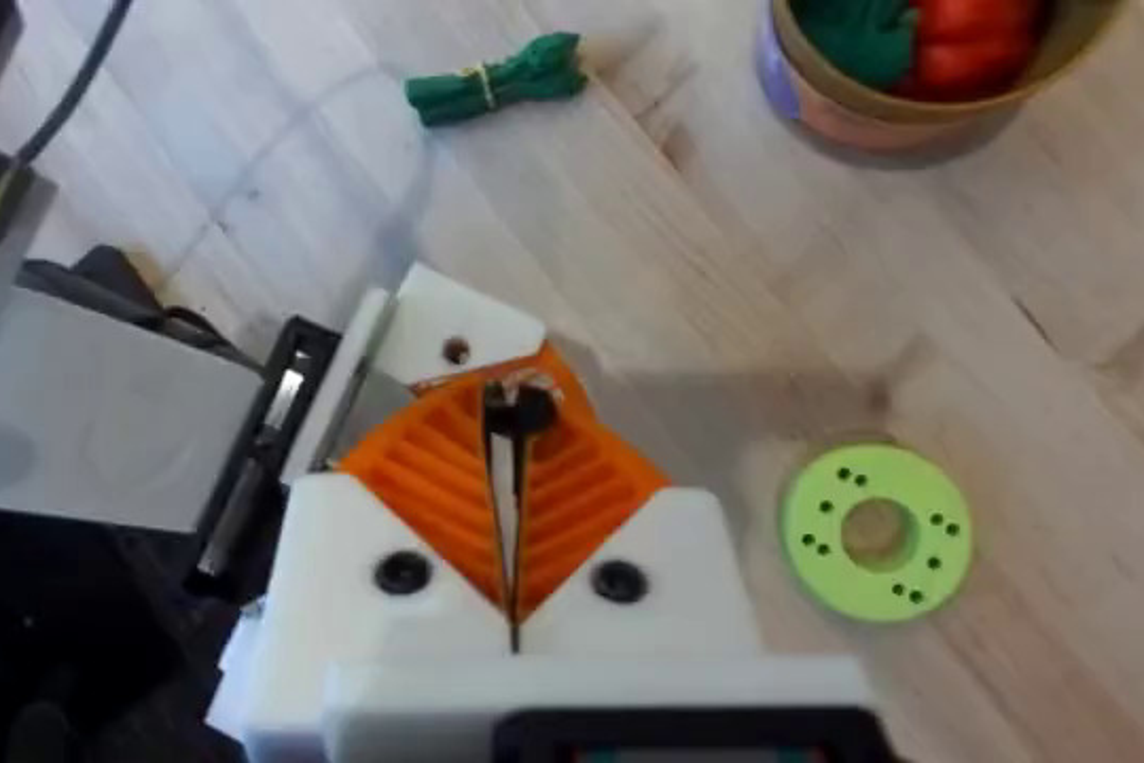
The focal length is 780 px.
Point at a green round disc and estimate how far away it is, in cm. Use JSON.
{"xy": [892, 586], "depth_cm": 38.7}
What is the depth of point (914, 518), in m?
0.39
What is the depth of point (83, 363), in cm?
20.7
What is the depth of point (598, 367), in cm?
43.1
